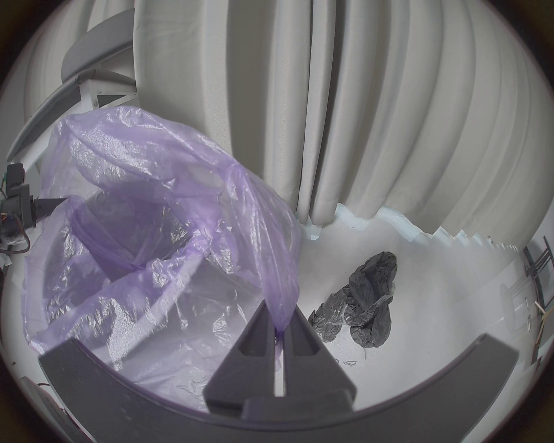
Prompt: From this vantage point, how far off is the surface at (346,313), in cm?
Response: 17.3

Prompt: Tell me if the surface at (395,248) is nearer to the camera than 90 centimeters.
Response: yes

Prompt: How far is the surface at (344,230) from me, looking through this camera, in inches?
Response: 17.2

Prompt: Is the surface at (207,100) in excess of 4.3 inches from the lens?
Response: yes

